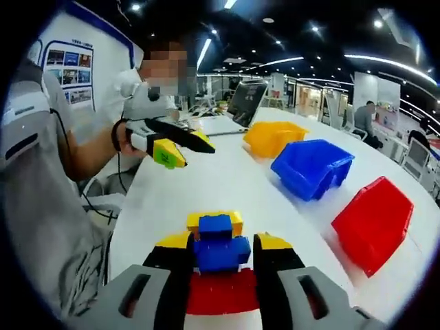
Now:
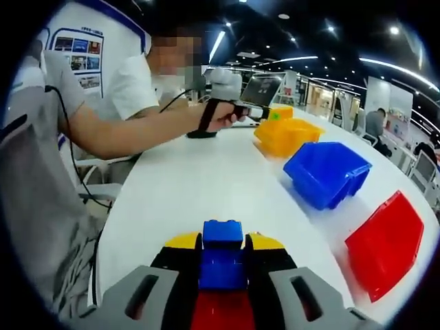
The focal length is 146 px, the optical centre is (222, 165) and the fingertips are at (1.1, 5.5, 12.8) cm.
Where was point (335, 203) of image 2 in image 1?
[321, 193]
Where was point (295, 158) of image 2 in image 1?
[280, 157]
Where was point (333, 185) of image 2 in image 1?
[317, 178]
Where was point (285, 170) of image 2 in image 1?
[273, 169]
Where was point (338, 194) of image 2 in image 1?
[321, 185]
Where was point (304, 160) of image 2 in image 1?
[289, 158]
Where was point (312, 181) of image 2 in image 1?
[297, 176]
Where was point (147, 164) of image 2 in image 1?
[147, 173]
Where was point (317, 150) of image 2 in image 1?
[300, 149]
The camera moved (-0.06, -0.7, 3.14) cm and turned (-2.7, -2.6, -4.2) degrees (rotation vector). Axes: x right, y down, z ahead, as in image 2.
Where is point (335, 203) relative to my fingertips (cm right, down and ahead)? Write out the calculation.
In image 1: (321, 193)
Lens distortion: too large to triangulate
Depth by eye ≈ 18.3 cm
Right of the camera ≈ 18.9 cm
Down from the camera ≈ 6.3 cm
From the fingertips = (right, down, depth) - fingertips = (18.9, 6.3, 18.3) - (1.1, 5.5, 12.8) = (17.8, 0.8, 5.5) cm
Between the fingers? no
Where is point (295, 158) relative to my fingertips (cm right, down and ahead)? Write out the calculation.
In image 1: (280, 157)
Lens distortion: small
Corrected for the turn = (280, 157) rotated by (2.7, 2.6, 4.2) degrees = (289, 154)
Shift in x = 289 - 295 = -6 px, too small to triangulate
Depth by eye ≈ 24.5 cm
Right of the camera ≈ 13.3 cm
Down from the camera ≈ -1.4 cm
From the fingertips = (right, down, depth) - fingertips = (13.3, -1.4, 24.5) - (1.1, 5.5, 12.8) = (12.2, -6.9, 11.7) cm
Between the fingers? no
